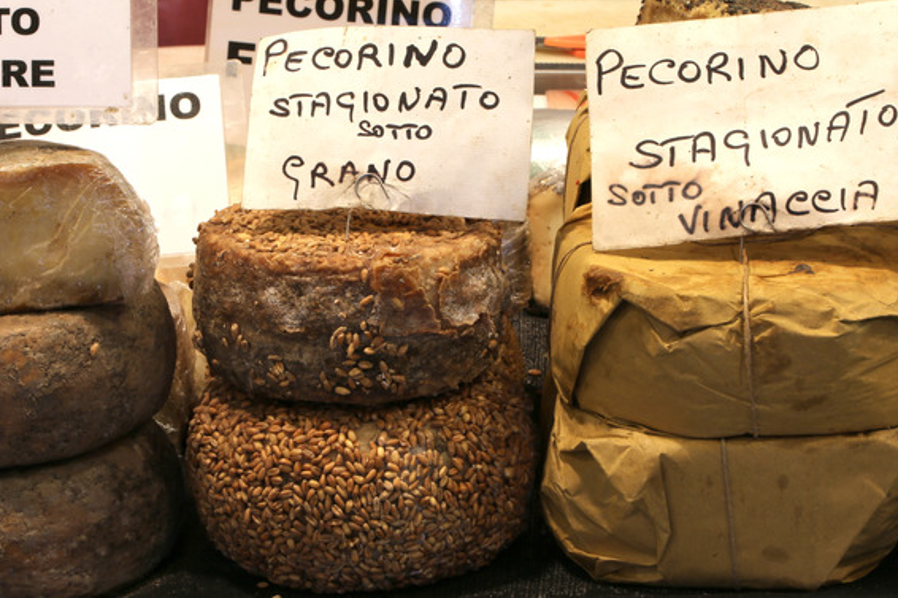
Query: Could you estimate how far the price tag seen at x=756, y=124 is from the camera? Answer in inches. Format: JSON
Result: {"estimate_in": 37.3}
Query: Tell me the actual length of the grain-covered cheese seen at x=364, y=483. Answer in inches. Format: JSON
Result: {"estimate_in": 6.7}
Query: In three-dimensional space, how far apart are the wrapped cheese bundle seen at x=729, y=505 and the price tag seen at x=756, y=124? Answer in inches. Format: JSON
Result: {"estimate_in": 7.6}
